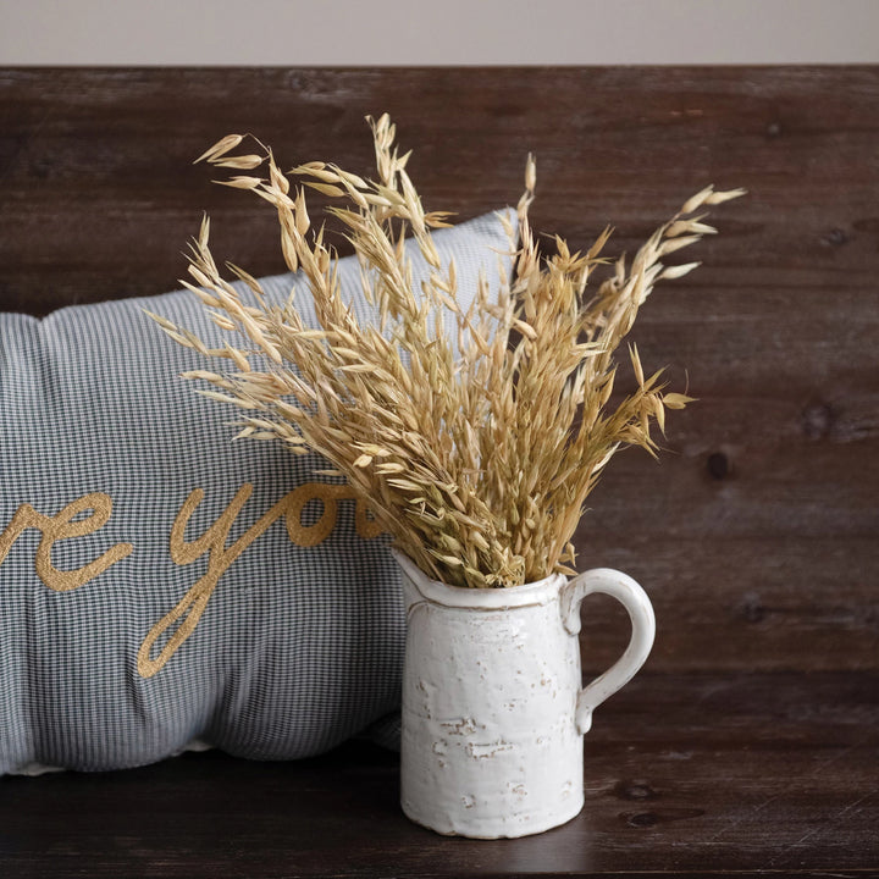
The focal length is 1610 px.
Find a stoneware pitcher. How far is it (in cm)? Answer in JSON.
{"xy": [503, 700], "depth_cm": 105.4}
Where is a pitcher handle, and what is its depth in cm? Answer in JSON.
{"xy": [635, 643], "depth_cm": 108.2}
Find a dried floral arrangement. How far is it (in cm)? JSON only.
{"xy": [431, 393], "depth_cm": 102.0}
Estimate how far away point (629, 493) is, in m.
1.359
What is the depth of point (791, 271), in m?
1.352
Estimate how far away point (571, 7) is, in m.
1.362
